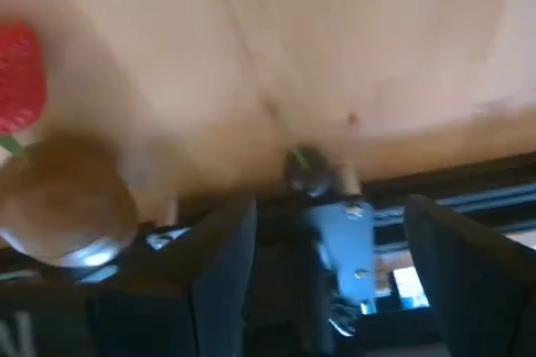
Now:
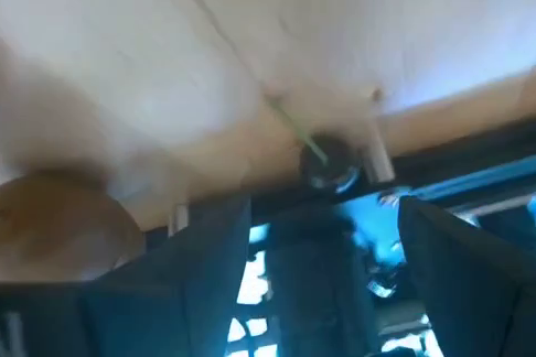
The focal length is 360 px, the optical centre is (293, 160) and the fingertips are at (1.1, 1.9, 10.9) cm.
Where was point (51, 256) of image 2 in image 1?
[64, 204]
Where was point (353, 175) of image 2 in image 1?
[326, 184]
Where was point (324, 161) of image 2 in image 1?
[304, 167]
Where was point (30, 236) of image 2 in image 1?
[52, 184]
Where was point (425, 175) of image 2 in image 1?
[383, 200]
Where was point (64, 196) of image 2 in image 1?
[82, 161]
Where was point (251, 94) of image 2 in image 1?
[253, 98]
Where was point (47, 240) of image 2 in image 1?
[64, 190]
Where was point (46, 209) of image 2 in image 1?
[68, 166]
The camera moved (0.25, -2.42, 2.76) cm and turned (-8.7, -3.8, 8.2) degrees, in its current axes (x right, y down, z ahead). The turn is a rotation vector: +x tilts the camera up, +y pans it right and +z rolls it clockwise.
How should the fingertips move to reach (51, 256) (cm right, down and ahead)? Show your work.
Match in image 1: (64, 204)
Lens distortion: small
Corrected for the turn = (64, 204) rotated by (8.7, 3.8, -8.2) degrees = (103, 178)
Parallax in y = 178 − 256 = -78 px
Pixels from centre = 178 − 160 = 18 px
Depth = (focal length × move down − pixels from centre × move ahead) / parallax = (360 × (-2.42) − 18 × 2.76) / (-78) = (-871.2 − 49.68) / (-78) = -920.88 / (-78) = 11.8 cm
Right of the camera = (x − centre x) × depth / focal length = (51 − 293) × 11.8 / 360 = -7.9 cm
Down from the camera = (y − centre y) × depth / focal length = (256 − 160) × 11.8 / 360 = 3.1 cm
Offset = (right, down, depth) − fingertips = (-7.9, 3.1, 11.8) − (1.1, 1.9, 10.9) = (-9.0, 1.2, 0.9) cm
Would the fingertips close on that exact spot? no
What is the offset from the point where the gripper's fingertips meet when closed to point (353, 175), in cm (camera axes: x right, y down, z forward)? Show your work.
Match in image 1: (326, 184)
Lens distortion: small
Corrected for the turn = (326, 184) rotated by (8.7, 3.8, -8.2) degrees = (350, 123)
Parallax in y = 123 − 175 = -52 px
Pixels from centre = 123 − 160 = -37 px
Depth = (focal length × move down − pixels from centre × move ahead) / parallax = (360 × (-2.42) − (-37) × 2.76) / (-52) = (-871.2 − (-102.12)) / (-52) = -769.08 / (-52) = 14.8 cm
Right of the camera = (x − centre x) × depth / focal length = (353 − 293) × 14.8 / 360 = 2.5 cm
Down from the camera = (y − centre y) × depth / focal length = (175 − 160) × 14.8 / 360 = 0.6 cm
Offset = (right, down, depth) − fingertips = (2.5, 0.6, 14.8) − (1.1, 1.9, 10.9) = (1.4, -1.3, 3.9) cm
Would the fingertips close on that exact spot? no
